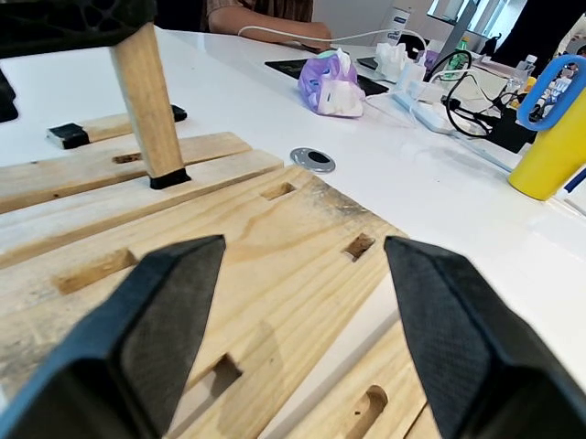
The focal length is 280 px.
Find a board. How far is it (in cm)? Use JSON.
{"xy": [304, 262], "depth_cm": 18.3}
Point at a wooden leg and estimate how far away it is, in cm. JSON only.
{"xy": [135, 57], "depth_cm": 16.0}
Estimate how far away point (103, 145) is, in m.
0.252
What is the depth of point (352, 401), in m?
0.131
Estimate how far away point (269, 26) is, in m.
0.777
